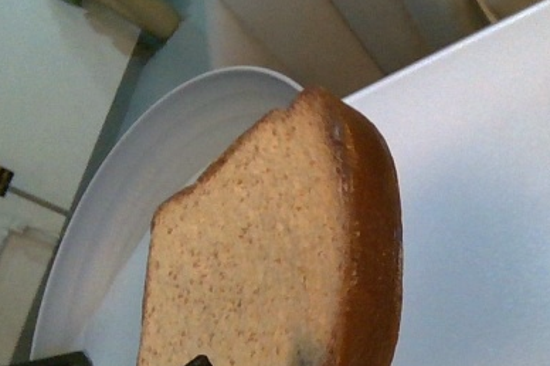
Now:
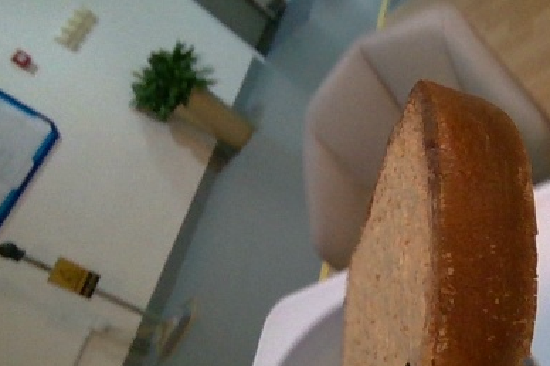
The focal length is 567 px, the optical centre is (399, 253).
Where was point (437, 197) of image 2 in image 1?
moved
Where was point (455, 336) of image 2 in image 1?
moved
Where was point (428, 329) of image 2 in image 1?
moved
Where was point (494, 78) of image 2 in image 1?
out of view
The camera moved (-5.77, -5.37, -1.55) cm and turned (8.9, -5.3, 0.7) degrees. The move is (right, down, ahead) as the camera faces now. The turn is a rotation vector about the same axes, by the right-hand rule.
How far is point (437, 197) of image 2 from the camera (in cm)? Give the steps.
In image 1: it moved, so can't triangulate
Estimated depth ≈ 8.4 cm
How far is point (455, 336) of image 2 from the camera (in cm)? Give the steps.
In image 1: it moved, so can't triangulate
Estimated depth ≈ 7.9 cm
